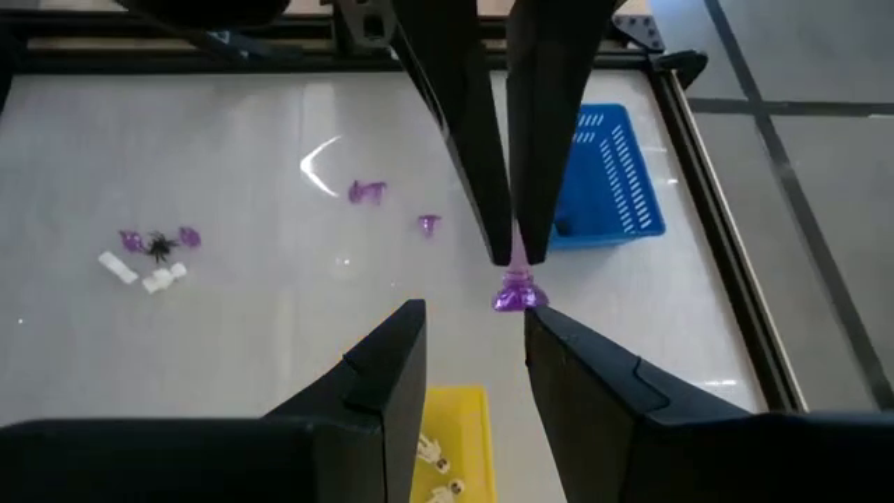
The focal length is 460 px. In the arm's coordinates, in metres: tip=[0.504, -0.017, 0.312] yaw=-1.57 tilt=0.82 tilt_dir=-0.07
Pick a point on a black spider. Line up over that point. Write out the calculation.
Black spider: at (159, 250)
Going straight down, the gripper lands at: (428, 432)
Error right in the picture ≈ -0.252 m
Error up in the picture ≈ 0.150 m
Picture right, in the arm's axes = (cos(yaw), sin(yaw)) = (cos(-1.57), sin(-1.57)) = (0.001, -1.000)
Picture up, in the arm's axes = (-sin(yaw), cos(yaw)) = (1.000, 0.001)
Move = error right × picture right + error up × picture up = -0.252 × (0.001, -1.000) + 0.150 × (1.000, 0.001) = (0.150, 0.252) m
New position = tip + move = (0.504, -0.017) + (0.150, 0.252) = (0.654, 0.235) m
Distance to move = √(0.150² + 0.252²) = 0.293 m
Lined up to begin with (within 0.02 m)? 0.293 ≥ 0.02, so no
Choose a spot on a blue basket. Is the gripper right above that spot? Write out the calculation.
Blue basket: at (606, 208)
Going straight down, the gripper lands at: (428, 432)
Error right in the picture ≈ 0.187 m
Error up in the picture ≈ 0.225 m
Picture right, in the arm's axes = (cos(yaw), sin(yaw)) = (cos(-1.57), sin(-1.57)) = (0.001, -1.000)
Picture up, in the arm's axes = (-sin(yaw), cos(yaw)) = (1.000, 0.001)
Move = error right × picture right + error up × picture up = 0.187 × (0.001, -1.000) + 0.225 × (1.000, 0.001) = (0.225, -0.187) m
New position = tip + move = (0.504, -0.017) + (0.225, -0.187) = (0.729, -0.204) m
Distance to move = √(0.225² + (-0.187)²) = 0.293 m
Lined up (within 0.02 m)? 0.293 ≥ 0.02, so no
